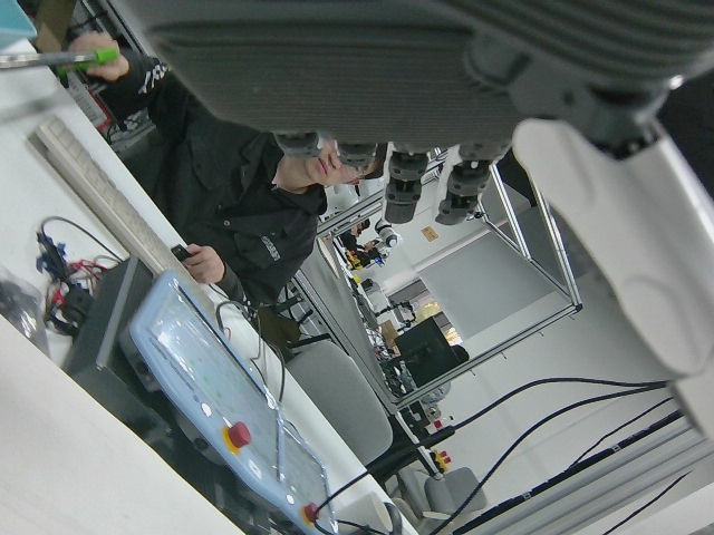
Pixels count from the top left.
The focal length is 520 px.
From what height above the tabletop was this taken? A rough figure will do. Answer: ~27 cm
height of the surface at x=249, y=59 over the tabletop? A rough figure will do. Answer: ~27 cm
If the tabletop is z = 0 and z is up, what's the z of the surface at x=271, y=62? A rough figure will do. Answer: ~27 cm
